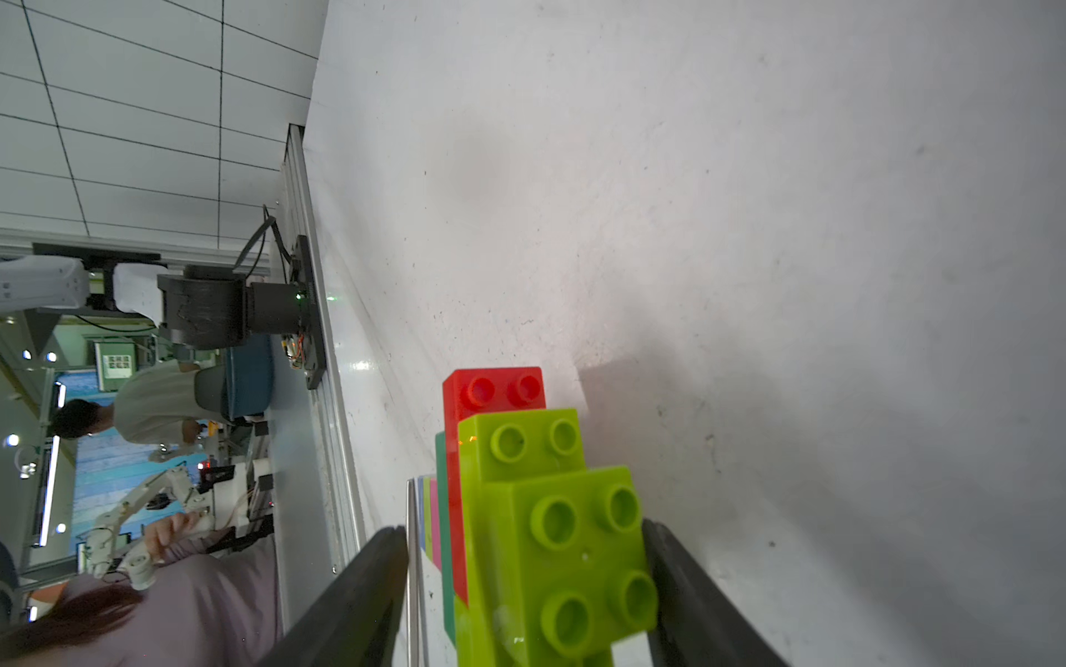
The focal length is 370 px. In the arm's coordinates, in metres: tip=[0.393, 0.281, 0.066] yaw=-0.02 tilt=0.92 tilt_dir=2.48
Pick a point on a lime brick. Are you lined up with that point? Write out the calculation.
Lime brick: pixel (577, 549)
Where the gripper would land if lowered vertically: (521, 546)
Error right in the picture ≈ 0.022 m
Error up in the picture ≈ 0.009 m
Picture right, in the arm's axes = (cos(yaw), sin(yaw)) = (cos(-0.02), sin(-0.02)) = (1.000, -0.020)
Picture up, in the arm's axes = (-sin(yaw), cos(yaw)) = (0.020, 1.000)
Move = error right · picture right + error up · picture up = 0.022 · (1.000, -0.020) + 0.009 · (0.020, 1.000) = (0.022, 0.009) m
New position = tip + move = (0.393, 0.281) + (0.022, 0.009) = (0.415, 0.290) m
Length of the move = √(0.022² + 0.009²) = 0.024 m
Lined up (within 0.02 m)? 0.024 ≥ 0.02, so no
